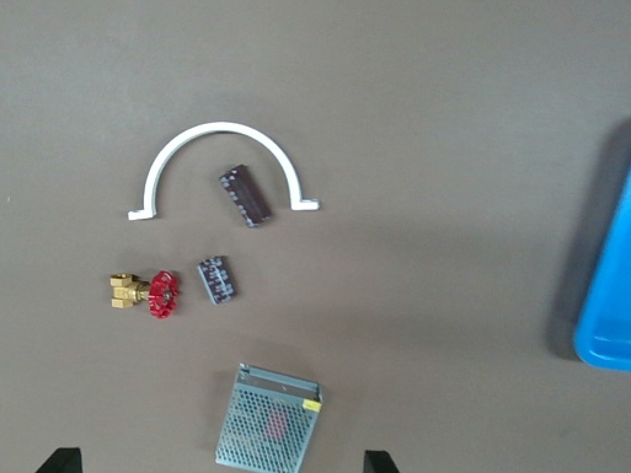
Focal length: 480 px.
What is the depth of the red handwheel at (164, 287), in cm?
52.0
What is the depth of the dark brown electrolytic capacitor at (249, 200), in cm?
48.8
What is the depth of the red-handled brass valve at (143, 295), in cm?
53.2
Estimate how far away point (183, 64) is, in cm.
47.9
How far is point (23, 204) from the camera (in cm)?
52.8
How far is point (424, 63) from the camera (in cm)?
46.8
